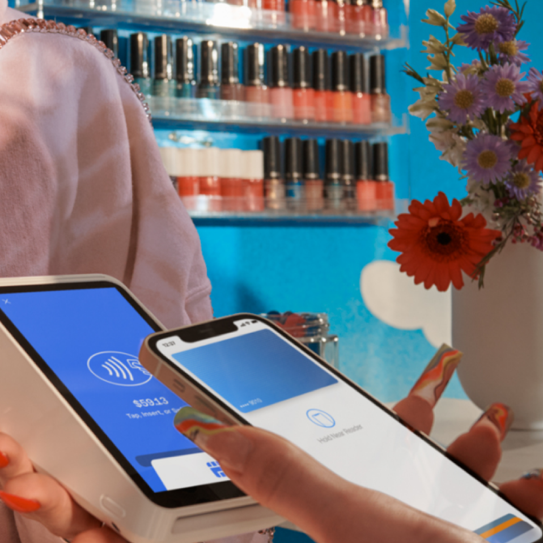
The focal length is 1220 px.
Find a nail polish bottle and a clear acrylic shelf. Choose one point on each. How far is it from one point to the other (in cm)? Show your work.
Nail polish bottle: pixel (279, 83), depth ≈ 119.7 cm
Clear acrylic shelf: pixel (197, 20), depth ≈ 114.0 cm
Offset in the image plane ≈ 9.0 cm
Depth offset = 119.7 - 114.0 = 5.7 cm
Total distance = √(offset in the image plane² + depth offset²) = √(9.0² + 5.7²) = 10.7 cm
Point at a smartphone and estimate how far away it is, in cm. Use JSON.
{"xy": [329, 421], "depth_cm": 37.4}
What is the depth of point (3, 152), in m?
0.439
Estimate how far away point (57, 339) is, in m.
0.387
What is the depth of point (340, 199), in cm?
125.5
